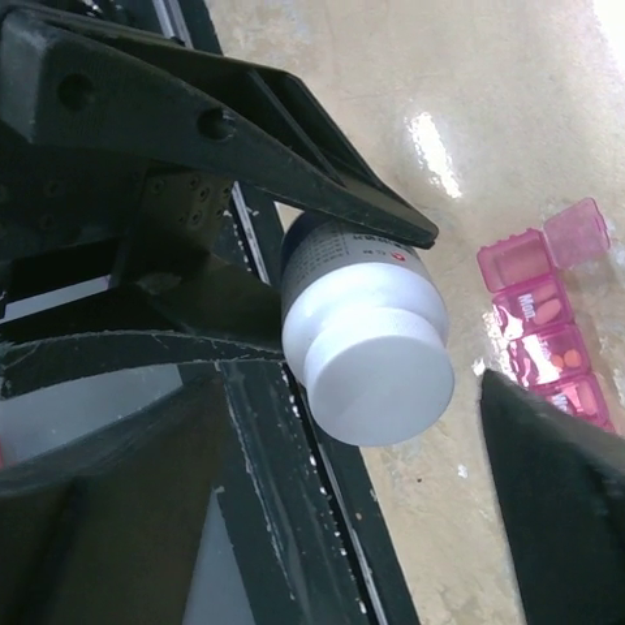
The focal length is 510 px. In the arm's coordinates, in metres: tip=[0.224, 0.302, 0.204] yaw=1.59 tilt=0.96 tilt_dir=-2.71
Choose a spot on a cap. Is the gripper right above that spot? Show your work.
Cap: at (379, 378)
Going straight down, the gripper lands at: (353, 382)
Gap right in the picture ≈ 0.015 m
Gap up in the picture ≈ 0.004 m
Picture right, in the arm's axes = (cos(yaw), sin(yaw)) = (cos(1.59), sin(1.59)) = (-0.019, 1.000)
Picture up, in the arm's axes = (-sin(yaw), cos(yaw)) = (-1.000, -0.019)
Move = gap right · picture right + gap up · picture up = 0.015 · (-0.019, 1.000) + 0.004 · (-1.000, -0.019) = (-0.004, 0.015) m
Target = tip + move = (0.224, 0.302) + (-0.004, 0.015) = (0.220, 0.317) m
Length of the move = √((-0.004)² + 0.015²) = 0.016 m
Lined up (within 0.02 m)? 0.016 < 0.02, so yes
